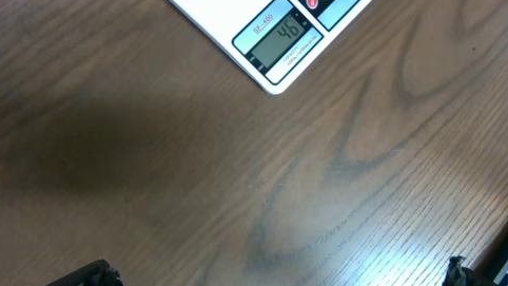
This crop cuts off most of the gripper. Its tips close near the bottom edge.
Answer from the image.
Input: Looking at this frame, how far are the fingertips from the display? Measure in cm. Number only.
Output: 26.1
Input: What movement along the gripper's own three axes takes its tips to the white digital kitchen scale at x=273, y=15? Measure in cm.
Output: left: 0.9 / up: 5.6 / forward: 26.2
